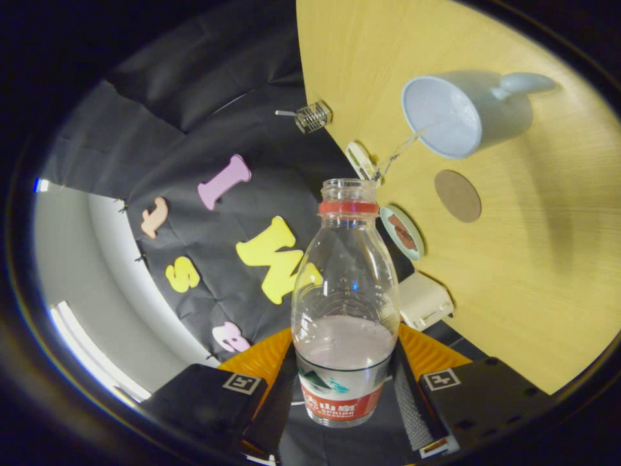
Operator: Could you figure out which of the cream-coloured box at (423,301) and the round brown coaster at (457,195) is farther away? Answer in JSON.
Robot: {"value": "cream-coloured box"}
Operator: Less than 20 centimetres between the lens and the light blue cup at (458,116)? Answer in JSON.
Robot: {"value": true}
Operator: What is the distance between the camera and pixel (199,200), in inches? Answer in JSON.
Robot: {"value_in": 38}
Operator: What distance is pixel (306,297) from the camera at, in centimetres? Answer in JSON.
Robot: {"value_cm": 10}
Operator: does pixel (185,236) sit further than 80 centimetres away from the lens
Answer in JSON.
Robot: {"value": true}
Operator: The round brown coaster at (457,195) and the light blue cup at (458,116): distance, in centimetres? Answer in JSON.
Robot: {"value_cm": 23}
